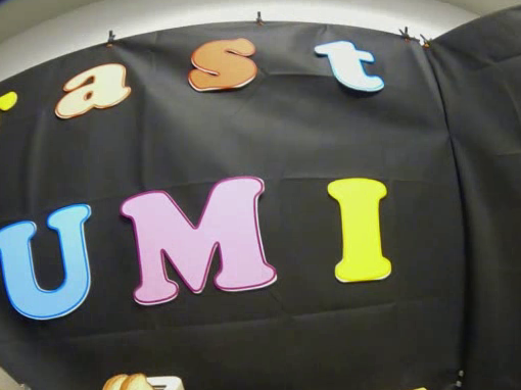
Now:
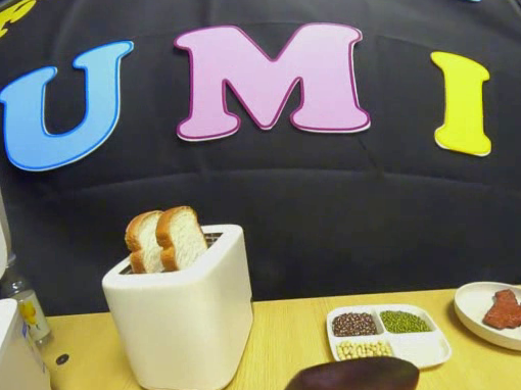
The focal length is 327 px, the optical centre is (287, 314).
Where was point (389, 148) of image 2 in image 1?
[296, 294]
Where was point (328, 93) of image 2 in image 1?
[240, 254]
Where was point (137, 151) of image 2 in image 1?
[108, 307]
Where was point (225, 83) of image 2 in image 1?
[162, 252]
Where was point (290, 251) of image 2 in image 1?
[230, 381]
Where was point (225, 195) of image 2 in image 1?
[176, 344]
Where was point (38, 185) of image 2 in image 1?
[38, 330]
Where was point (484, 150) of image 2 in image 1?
[384, 272]
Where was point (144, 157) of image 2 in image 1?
[113, 312]
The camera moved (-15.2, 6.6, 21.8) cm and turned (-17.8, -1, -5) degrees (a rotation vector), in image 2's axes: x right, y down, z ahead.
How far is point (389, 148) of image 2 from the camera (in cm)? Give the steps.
In image 1: (296, 294)
Lens distortion: too large to triangulate
Depth ≈ 55.1 cm
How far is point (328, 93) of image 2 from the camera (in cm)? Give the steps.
In image 1: (240, 254)
Lens distortion: too large to triangulate
Depth ≈ 47.8 cm
